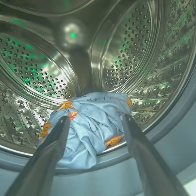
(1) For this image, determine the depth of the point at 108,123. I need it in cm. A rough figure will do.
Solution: 21 centimeters.
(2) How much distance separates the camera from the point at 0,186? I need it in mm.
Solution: 156 millimeters.
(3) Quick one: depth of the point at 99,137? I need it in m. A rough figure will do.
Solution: 0.20 meters.
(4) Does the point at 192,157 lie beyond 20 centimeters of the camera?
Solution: Nope.
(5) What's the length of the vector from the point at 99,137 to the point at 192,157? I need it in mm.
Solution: 119 millimeters.
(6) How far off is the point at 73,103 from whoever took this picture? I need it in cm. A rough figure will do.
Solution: 21 centimeters.
